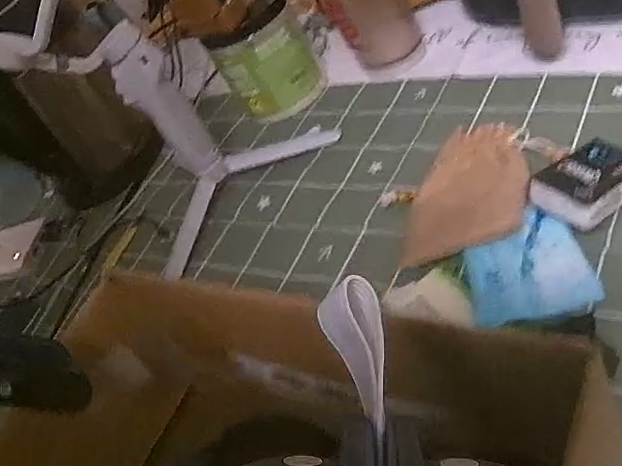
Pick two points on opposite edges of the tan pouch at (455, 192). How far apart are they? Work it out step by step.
Real size ≈ 8.9 cm
Endpoints: (412, 207), (527, 168)
Size in the image = √((527 - 412)² + (207 - 168)²) = 121 px
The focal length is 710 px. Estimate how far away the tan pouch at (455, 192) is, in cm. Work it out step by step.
Distance from the camera = focal length × real size / size in the image = 710 × 8.9 / 121 = 52.2 cm
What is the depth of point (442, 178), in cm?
52.9
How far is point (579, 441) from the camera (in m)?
0.191
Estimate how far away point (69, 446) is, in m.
0.334
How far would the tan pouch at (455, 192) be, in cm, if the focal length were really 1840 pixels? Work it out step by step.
Distance from the camera = focal length × real size / size in the image = 1840 × 8.9 / 121 = 135.3 cm
